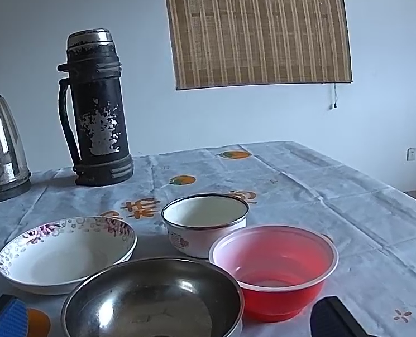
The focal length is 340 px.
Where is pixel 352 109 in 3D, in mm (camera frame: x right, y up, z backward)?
(1000, 414, -2200)

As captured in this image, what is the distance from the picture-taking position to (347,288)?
0.314 metres

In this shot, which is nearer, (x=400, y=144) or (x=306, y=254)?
(x=306, y=254)

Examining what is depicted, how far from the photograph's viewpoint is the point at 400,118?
2.283 meters

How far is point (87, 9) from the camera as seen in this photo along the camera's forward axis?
176.0 cm

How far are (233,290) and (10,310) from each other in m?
0.179

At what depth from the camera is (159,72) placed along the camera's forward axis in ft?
6.338

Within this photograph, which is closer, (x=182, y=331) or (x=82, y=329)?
(x=82, y=329)

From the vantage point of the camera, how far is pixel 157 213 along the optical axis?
0.536m

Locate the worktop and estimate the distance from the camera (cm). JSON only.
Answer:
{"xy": [360, 205], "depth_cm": 51.3}

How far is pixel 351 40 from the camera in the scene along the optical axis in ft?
6.860

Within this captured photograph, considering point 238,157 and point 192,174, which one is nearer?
point 192,174

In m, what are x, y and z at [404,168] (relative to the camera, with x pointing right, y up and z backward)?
(1.548, 0.032, -2.380)

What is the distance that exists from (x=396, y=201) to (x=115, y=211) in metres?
0.475

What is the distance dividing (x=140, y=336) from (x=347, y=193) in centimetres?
45.2

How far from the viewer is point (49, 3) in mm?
1703

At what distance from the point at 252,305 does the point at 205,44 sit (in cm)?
192.1

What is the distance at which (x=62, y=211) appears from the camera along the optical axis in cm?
56.5
